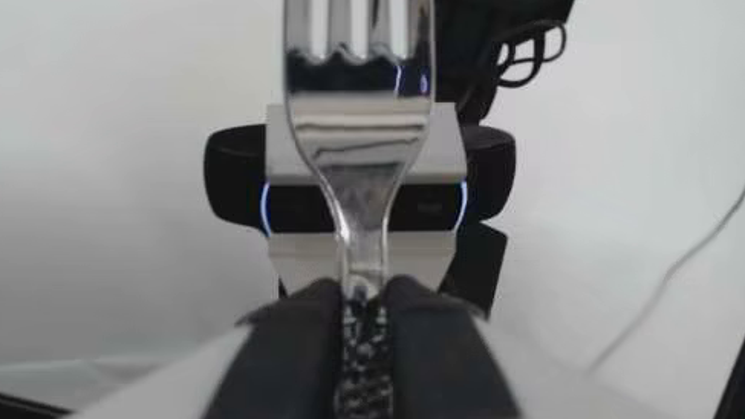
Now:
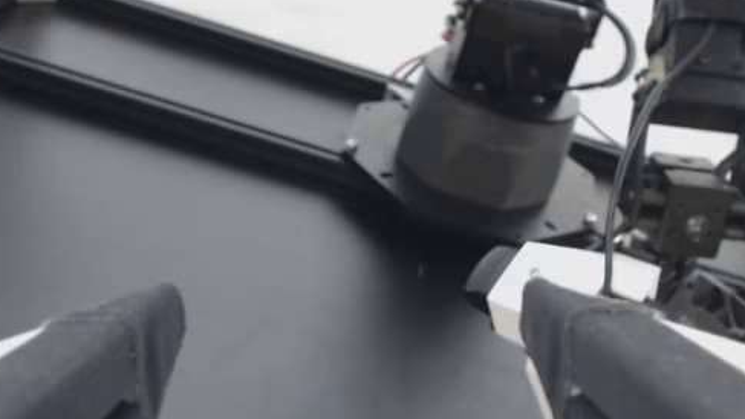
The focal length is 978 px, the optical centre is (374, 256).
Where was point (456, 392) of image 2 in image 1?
out of view
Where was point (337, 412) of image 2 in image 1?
out of view
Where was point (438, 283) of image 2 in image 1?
out of view
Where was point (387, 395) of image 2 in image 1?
out of view
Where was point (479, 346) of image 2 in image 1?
out of view
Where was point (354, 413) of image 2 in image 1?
out of view
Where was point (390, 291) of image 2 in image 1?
out of view
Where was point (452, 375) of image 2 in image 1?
out of view
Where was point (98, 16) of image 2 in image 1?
out of view
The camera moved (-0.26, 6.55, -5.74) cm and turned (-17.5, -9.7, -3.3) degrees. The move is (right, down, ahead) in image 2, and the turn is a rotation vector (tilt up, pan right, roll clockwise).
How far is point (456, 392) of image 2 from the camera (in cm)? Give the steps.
Same point in image 1: out of view, so can't triangulate
Estimated depth ≈ 55.7 cm
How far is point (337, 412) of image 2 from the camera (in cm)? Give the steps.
Same point in image 1: out of view, so can't triangulate
Estimated depth ≈ 52.0 cm
